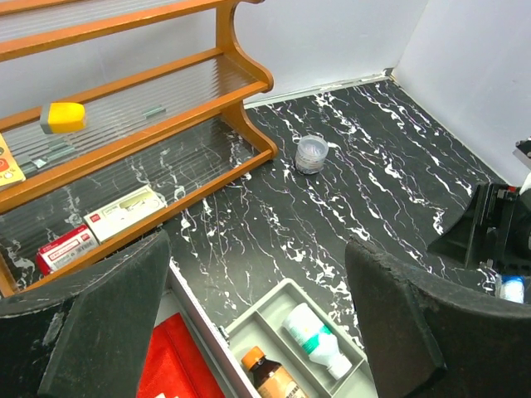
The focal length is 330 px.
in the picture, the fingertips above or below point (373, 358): Above.
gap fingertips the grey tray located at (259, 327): 35 centimetres.
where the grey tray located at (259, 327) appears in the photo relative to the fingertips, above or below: Below.
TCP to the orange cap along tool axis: 3 centimetres.
